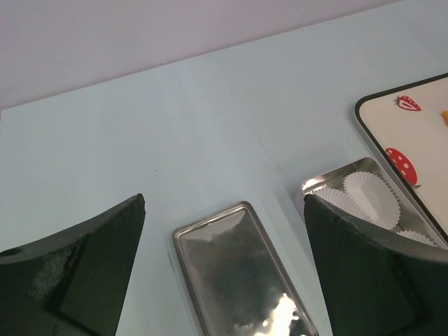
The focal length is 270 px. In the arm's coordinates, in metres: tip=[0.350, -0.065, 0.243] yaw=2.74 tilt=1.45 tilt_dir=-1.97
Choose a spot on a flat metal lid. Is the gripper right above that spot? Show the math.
Flat metal lid: at (238, 273)
Where the gripper would land: (238, 282)
Gap right in the picture ≈ 0.001 m
Gap up in the picture ≈ 0.011 m
Picture right, in the arm's axes = (cos(yaw), sin(yaw)) = (cos(2.74), sin(2.74)) = (-0.920, 0.391)
Picture up, in the arm's axes = (-sin(yaw), cos(yaw)) = (-0.391, -0.920)
Move = gap right × picture right + gap up × picture up = 0.001 × (-0.920, 0.391) + 0.011 × (-0.391, -0.920) = (-0.005, -0.010) m
Target = tip + move = (0.350, -0.065) + (-0.005, -0.010) = (0.345, -0.075) m
Distance to move = √((-0.005)² + (-0.010)²) = 0.011 m
Lined up (within 0.02 m)? 0.011 < 0.02, so yes
